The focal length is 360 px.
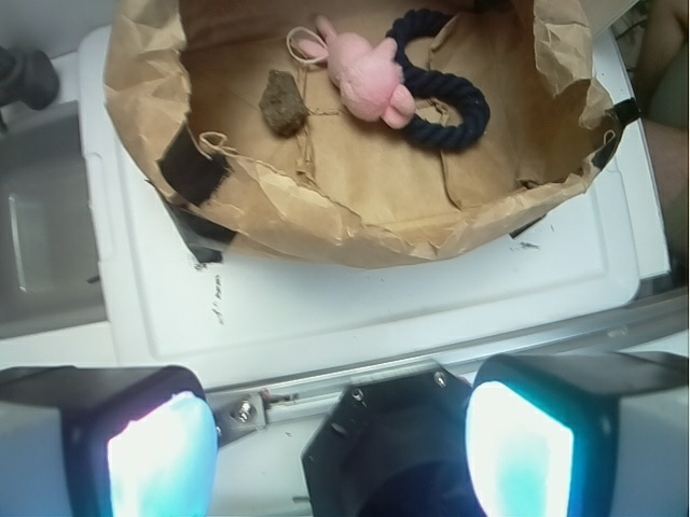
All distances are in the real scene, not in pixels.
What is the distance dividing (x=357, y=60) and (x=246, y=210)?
5.77 inches

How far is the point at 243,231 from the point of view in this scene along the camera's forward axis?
16.2cm

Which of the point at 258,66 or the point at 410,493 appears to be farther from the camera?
the point at 258,66

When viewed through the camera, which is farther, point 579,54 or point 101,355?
point 101,355

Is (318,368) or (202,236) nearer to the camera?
(202,236)

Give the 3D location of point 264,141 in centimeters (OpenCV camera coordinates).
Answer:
(-4.7, -9.1, 26.2)

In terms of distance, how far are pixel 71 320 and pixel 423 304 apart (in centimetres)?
28.4

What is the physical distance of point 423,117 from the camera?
0.269 m

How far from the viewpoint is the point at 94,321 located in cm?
27.9

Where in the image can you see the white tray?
[357,312]

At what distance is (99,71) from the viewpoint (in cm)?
26.3

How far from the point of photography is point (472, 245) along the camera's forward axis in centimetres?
14.4

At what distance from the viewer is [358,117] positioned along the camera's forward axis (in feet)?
0.817

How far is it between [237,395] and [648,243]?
0.344m

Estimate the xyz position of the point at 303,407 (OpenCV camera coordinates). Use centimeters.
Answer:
(-1.8, 10.6, 26.0)

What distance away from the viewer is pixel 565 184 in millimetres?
144

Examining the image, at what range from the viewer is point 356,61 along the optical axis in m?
0.231

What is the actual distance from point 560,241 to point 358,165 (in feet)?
0.542
